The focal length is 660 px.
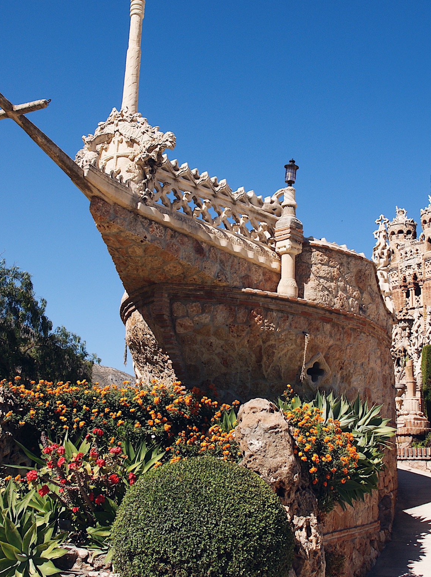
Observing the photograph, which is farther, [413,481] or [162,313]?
[413,481]

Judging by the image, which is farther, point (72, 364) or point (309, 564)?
point (72, 364)

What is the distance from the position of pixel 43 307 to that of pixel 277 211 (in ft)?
37.2

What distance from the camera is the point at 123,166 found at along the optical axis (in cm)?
1024

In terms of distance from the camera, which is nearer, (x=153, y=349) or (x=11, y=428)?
(x=11, y=428)

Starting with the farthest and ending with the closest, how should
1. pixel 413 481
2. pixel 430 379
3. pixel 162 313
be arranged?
pixel 430 379 > pixel 413 481 > pixel 162 313

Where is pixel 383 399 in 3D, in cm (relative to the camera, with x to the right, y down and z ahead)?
(325, 216, 1266)

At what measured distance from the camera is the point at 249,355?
10.9 m

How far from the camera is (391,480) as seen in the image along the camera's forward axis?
12883 millimetres

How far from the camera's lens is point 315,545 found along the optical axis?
303 inches

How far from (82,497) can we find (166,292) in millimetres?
3681

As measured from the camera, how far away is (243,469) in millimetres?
7436

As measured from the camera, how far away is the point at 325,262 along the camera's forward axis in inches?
457

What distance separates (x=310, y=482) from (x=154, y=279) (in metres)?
3.87

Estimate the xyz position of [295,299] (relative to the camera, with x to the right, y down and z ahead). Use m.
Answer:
(1.32, 0.18, 10.81)

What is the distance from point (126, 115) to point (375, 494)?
24.4 ft

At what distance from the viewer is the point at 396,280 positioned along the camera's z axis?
53.1 meters

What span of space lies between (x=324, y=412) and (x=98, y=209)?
14.5ft

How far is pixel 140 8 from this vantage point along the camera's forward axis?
12.3m

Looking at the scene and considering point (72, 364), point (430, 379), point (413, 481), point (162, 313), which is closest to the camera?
point (162, 313)

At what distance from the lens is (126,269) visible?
10187mm

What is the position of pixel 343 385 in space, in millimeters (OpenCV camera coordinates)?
(2253, 1700, 11528)

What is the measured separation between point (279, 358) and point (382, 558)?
12.3ft
